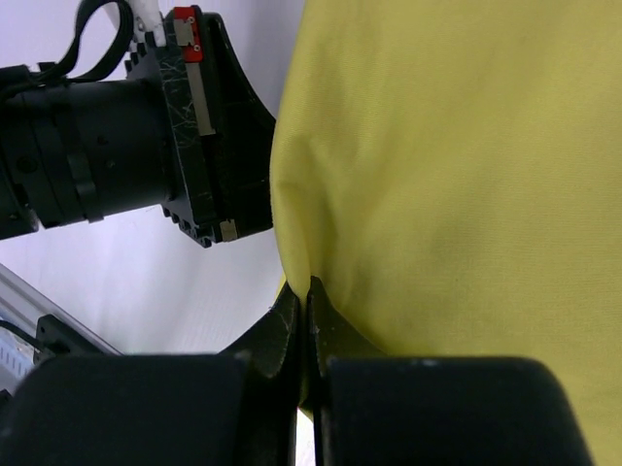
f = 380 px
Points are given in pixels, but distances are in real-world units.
- pixel (420, 79) → pixel (402, 407) length: 0.172 metres
- pixel (459, 192) depth value: 0.178 metres
- Euclidean distance pixel (418, 185) to pixel (222, 376): 0.166 metres
- pixel (459, 192) → pixel (186, 85) length: 0.128 metres
- camera-to-pixel (75, 177) distance: 0.141 metres
- farther of pixel (420, 79) and pixel (402, 407): Pixel (420, 79)
- pixel (186, 85) distance from viewpoint: 0.147 metres
- pixel (222, 376) depth value: 0.033 metres
